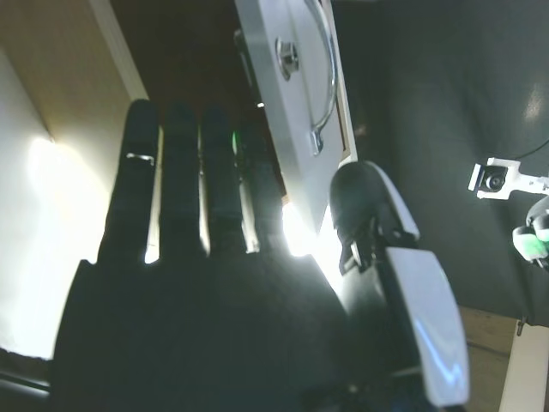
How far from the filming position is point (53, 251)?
1.029 feet

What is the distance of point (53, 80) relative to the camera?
0.235 m

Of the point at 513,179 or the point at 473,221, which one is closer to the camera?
the point at 513,179

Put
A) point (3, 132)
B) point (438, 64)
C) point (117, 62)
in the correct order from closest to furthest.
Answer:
point (117, 62) < point (3, 132) < point (438, 64)

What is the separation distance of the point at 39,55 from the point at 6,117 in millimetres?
100

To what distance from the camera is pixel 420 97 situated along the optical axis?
0.745m

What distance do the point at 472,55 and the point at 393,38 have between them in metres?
0.199

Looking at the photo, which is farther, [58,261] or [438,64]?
[438,64]

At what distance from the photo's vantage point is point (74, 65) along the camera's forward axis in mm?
202

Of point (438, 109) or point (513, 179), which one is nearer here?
point (513, 179)

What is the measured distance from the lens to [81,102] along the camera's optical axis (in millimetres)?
225

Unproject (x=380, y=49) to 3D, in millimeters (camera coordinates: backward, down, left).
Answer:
(-735, -475, -289)

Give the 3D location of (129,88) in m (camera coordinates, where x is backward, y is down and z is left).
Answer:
(-0.177, -0.088, 0.097)

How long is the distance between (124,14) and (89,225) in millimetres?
262

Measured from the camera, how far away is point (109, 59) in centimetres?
17.2

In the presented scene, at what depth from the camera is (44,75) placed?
24.2 centimetres

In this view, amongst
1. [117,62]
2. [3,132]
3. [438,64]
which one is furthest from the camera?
[438,64]

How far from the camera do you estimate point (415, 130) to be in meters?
0.799

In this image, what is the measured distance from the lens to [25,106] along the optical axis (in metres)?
0.290

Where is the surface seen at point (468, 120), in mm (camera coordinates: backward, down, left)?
(-704, -269, -514)

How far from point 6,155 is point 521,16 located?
945mm

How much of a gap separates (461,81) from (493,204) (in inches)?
14.22

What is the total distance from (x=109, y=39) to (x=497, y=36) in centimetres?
80.7
